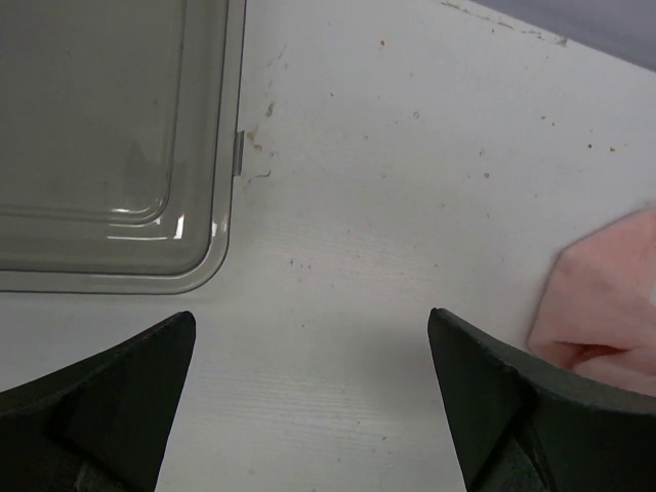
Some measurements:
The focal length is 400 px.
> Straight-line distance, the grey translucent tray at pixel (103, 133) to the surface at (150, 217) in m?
0.086
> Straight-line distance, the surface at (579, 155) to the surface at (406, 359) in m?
0.341
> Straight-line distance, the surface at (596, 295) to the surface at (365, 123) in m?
0.353
